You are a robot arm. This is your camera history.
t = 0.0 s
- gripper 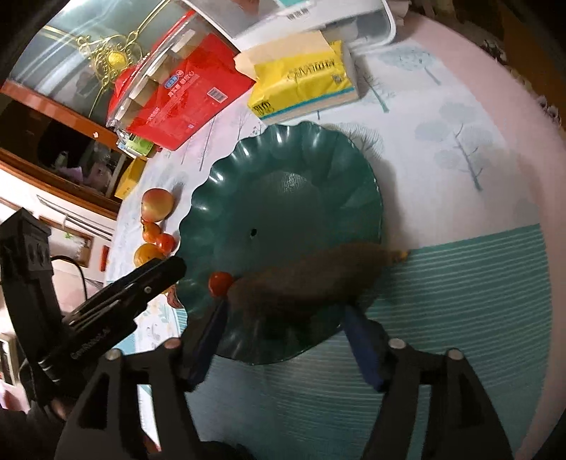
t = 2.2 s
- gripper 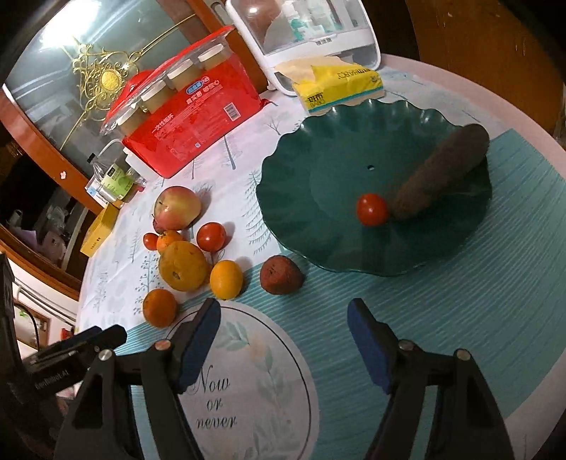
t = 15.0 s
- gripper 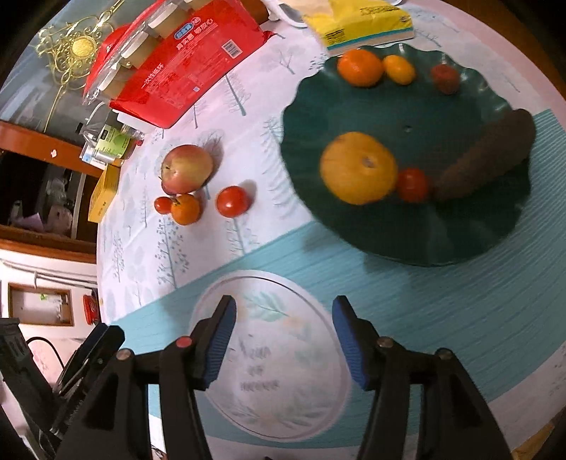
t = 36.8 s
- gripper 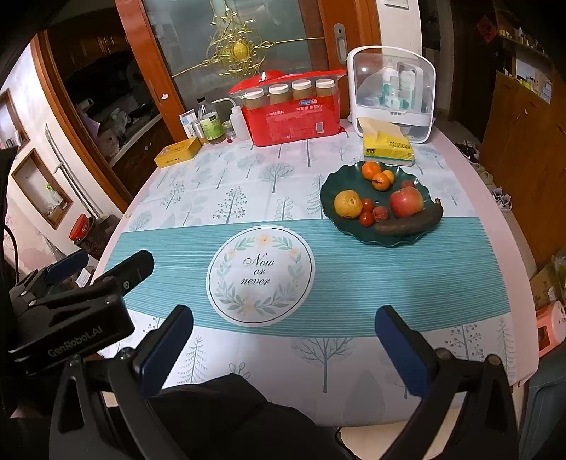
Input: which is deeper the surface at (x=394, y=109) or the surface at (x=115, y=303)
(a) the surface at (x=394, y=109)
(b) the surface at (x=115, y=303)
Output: a
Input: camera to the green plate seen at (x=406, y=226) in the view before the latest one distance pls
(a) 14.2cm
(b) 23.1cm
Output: a
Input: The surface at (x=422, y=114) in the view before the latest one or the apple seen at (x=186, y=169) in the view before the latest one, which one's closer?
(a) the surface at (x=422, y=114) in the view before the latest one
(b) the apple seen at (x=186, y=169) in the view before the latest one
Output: a
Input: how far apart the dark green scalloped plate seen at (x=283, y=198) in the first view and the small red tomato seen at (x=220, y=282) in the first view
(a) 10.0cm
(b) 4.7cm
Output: a
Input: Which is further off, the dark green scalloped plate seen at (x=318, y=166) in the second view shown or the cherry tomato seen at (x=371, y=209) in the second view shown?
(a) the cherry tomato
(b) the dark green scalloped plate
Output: b
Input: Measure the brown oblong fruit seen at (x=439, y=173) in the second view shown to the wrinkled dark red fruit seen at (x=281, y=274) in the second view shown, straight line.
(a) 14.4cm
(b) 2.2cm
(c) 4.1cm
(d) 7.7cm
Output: a
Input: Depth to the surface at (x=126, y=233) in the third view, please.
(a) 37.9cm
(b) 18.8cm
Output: a
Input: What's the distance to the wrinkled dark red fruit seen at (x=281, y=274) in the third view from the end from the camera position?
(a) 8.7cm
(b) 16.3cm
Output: b
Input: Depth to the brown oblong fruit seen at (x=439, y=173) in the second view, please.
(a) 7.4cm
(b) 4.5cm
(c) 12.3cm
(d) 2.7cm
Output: c
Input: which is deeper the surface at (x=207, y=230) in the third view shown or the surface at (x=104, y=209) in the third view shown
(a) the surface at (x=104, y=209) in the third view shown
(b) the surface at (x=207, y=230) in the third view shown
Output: a
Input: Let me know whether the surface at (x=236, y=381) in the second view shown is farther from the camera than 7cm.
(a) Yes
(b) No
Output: a
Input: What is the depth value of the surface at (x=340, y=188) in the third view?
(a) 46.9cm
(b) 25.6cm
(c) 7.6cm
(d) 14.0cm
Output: d
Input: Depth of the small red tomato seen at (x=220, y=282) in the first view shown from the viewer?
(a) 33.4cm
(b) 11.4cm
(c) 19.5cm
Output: c
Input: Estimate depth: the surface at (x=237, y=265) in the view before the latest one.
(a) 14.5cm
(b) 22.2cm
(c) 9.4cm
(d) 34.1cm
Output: b
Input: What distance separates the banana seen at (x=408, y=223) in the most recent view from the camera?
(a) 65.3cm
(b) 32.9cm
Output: b
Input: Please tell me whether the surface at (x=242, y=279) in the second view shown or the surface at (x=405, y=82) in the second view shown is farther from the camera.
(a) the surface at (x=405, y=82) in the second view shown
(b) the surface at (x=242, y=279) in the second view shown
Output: a
